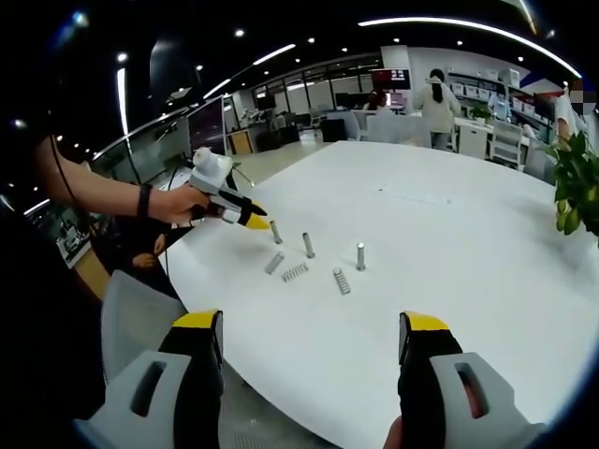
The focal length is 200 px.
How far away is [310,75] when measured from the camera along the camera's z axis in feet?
15.444

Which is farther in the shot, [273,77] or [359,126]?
[273,77]

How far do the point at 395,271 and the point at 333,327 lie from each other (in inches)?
5.96

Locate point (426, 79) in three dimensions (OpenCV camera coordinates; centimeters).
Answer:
(323.5, -405.5, 349.0)

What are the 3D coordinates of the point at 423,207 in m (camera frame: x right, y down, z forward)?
(0.312, -0.058, 0.466)

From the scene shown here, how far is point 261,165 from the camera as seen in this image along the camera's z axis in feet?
12.966

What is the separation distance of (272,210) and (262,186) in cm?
22.9

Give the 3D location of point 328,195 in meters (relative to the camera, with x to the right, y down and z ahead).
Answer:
(0.067, -0.101, 0.602)

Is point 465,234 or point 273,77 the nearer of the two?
point 465,234

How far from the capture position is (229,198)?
14.72 inches

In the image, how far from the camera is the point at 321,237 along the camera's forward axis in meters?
0.450

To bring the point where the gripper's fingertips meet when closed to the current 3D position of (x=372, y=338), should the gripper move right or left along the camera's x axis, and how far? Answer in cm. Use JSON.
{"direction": "right", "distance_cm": 9.0}

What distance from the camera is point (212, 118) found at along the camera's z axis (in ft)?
1.800

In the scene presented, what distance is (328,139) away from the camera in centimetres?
454.3

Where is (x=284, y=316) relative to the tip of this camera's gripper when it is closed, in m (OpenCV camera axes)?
(-0.040, 0.082, 0.175)

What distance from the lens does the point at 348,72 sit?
4373 millimetres

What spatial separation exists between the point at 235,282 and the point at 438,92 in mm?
2642

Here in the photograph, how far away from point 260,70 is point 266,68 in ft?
0.645

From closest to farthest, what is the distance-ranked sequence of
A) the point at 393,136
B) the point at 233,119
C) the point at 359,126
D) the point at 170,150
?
the point at 393,136
the point at 359,126
the point at 170,150
the point at 233,119

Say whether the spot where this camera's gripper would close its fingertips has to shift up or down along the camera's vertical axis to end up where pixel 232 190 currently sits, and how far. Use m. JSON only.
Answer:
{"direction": "up", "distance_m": 0.148}

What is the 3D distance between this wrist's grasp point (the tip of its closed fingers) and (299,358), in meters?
0.166

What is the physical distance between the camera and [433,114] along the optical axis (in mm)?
1724

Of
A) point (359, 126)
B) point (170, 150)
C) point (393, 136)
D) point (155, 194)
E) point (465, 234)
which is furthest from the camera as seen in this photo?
point (170, 150)

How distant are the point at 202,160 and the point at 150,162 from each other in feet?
20.524

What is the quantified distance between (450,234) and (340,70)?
20.444ft

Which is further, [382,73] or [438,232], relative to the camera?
[382,73]

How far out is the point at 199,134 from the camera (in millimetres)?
644
